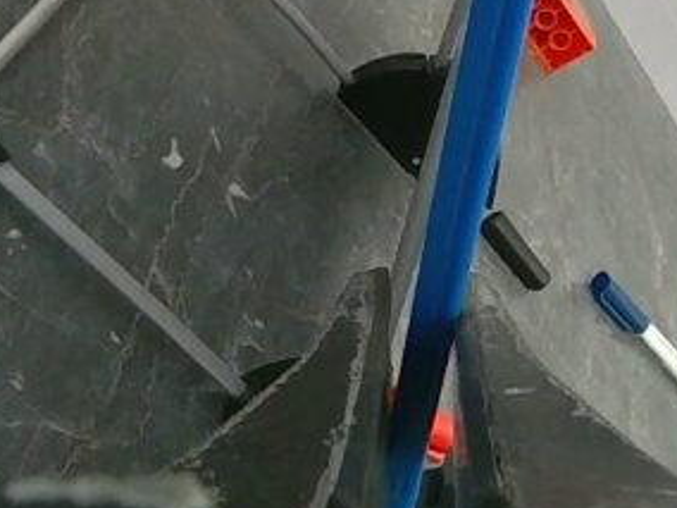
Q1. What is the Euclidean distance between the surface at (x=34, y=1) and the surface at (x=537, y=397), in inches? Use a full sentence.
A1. The segment joining the surface at (x=34, y=1) and the surface at (x=537, y=397) has a length of 8.5in.

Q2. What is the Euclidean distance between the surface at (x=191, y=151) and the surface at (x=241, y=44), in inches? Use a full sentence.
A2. The segment joining the surface at (x=191, y=151) and the surface at (x=241, y=44) has a length of 2.4in.

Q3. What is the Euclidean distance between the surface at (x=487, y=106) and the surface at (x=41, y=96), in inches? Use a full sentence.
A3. The segment joining the surface at (x=487, y=106) and the surface at (x=41, y=96) has a length of 7.3in.

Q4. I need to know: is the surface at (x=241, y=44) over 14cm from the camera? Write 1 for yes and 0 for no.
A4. 1

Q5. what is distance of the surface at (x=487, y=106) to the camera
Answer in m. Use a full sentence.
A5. The surface at (x=487, y=106) has a depth from the camera of 0.101m.

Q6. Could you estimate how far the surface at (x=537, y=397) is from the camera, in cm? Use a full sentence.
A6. The depth of the surface at (x=537, y=397) is 9.8cm.

